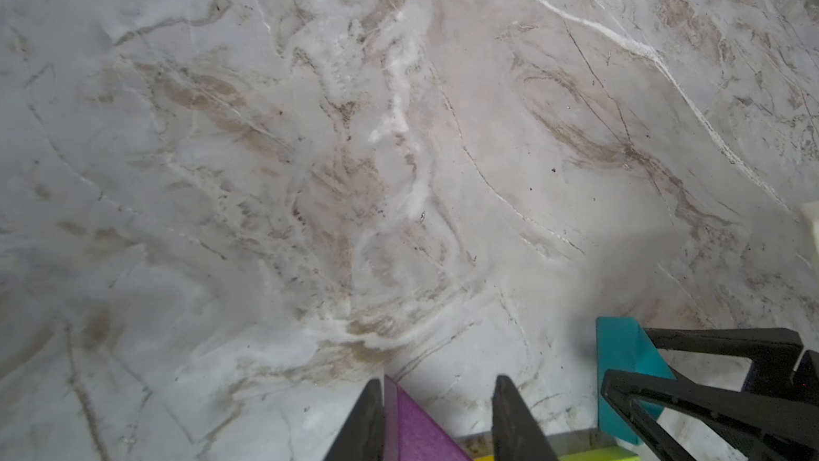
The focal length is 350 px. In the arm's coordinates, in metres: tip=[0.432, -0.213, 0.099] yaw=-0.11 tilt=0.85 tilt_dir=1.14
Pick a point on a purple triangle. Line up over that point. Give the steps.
Purple triangle: pixel (419, 441)
Where the gripper would land: (378, 363)
Offset right in the picture ≈ 0.012 m
Offset up in the picture ≈ -0.025 m
Picture right, in the arm's axes = (cos(yaw), sin(yaw)) = (cos(-0.11), sin(-0.11)) = (0.994, -0.110)
Picture up, in the arm's axes = (-sin(yaw), cos(yaw)) = (0.110, 0.994)
Move = offset right × picture right + offset up × picture up = 0.012 × (0.994, -0.110) + (-0.025) × (0.110, 0.994) = (0.009, -0.026) m
New position = tip + move = (0.432, -0.213) + (0.009, -0.026) = (0.441, -0.239) m
Distance to move = √(0.009² + (-0.026)²) = 0.028 m
Lined up before moving (within 0.02 m)? 0.028 ≥ 0.02, so no
